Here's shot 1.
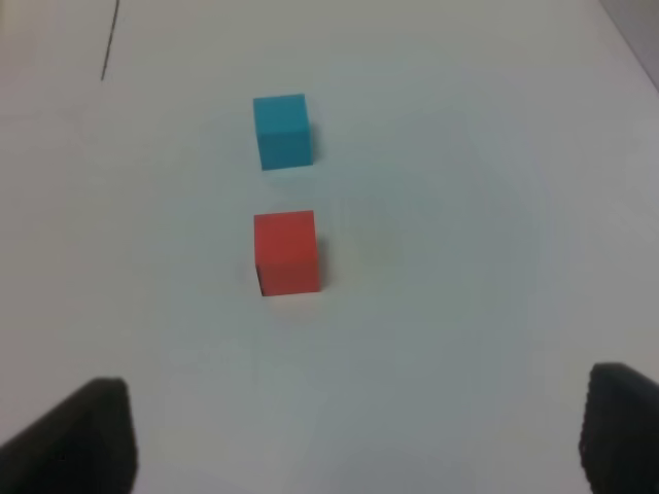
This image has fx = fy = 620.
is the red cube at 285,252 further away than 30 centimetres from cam yes
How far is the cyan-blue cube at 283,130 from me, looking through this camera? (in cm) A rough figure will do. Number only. 46
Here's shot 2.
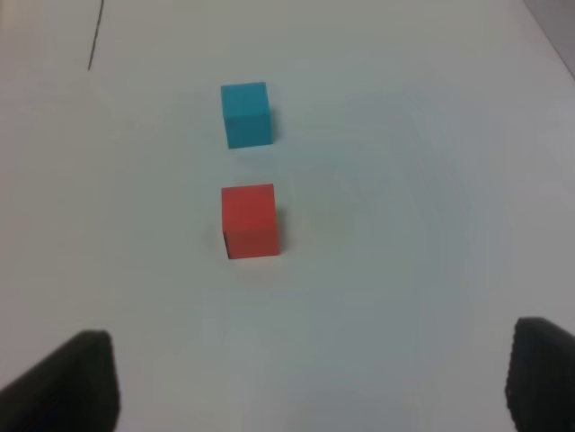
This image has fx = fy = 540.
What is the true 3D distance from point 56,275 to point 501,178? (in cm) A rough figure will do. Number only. 36
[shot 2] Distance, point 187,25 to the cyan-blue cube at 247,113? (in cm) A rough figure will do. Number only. 22
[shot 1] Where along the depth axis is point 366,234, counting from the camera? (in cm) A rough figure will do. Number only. 45
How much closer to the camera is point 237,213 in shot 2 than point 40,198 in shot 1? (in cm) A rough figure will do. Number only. 9
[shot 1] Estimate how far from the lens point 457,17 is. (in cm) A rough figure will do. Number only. 61
